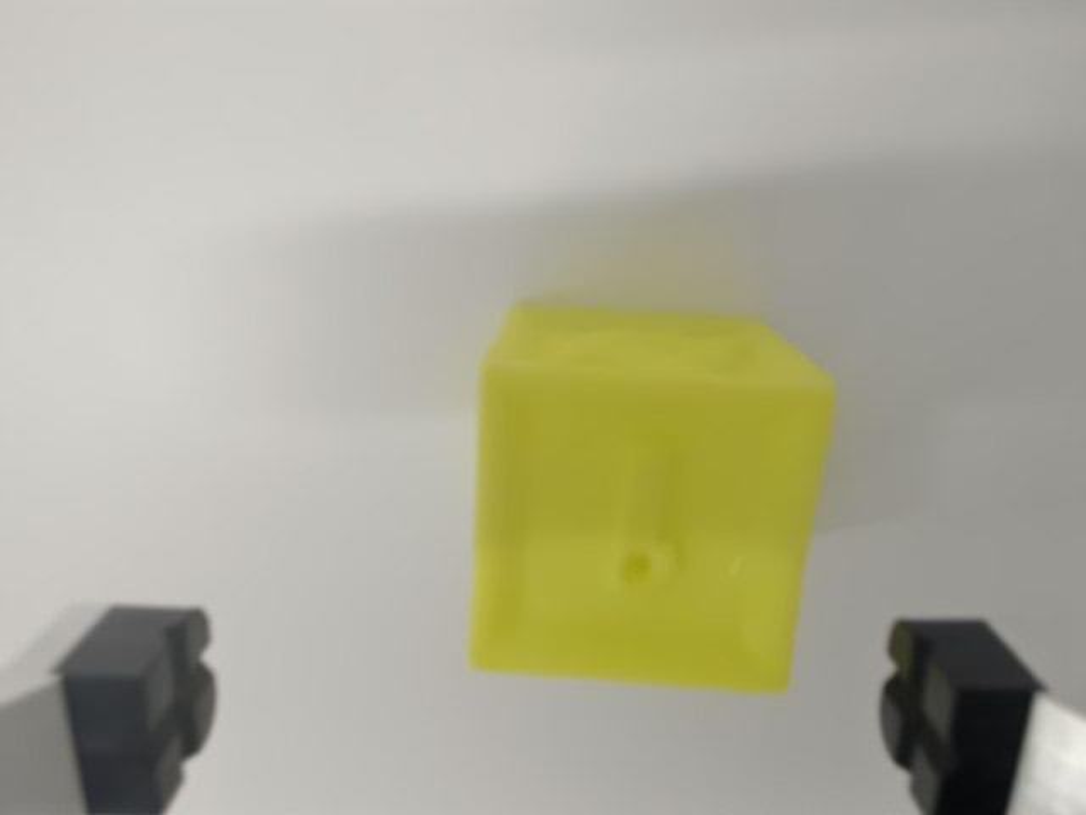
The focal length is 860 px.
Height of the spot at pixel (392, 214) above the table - 0.0 centimetres
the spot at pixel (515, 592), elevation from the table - 5.2 centimetres
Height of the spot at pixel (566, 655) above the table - 5.2 centimetres
